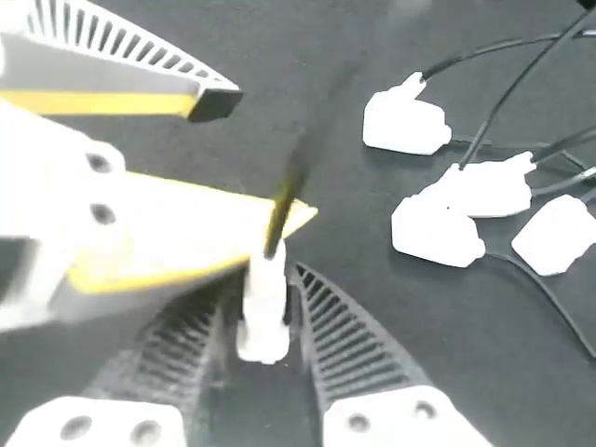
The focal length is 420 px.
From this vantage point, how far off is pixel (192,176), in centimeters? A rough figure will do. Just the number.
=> 26
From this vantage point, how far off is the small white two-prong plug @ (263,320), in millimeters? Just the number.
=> 115
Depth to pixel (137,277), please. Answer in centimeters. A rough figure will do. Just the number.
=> 8
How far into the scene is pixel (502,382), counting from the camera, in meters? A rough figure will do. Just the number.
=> 0.25
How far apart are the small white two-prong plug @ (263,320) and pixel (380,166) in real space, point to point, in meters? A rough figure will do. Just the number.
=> 0.18
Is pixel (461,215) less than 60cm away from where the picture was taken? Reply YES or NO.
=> YES
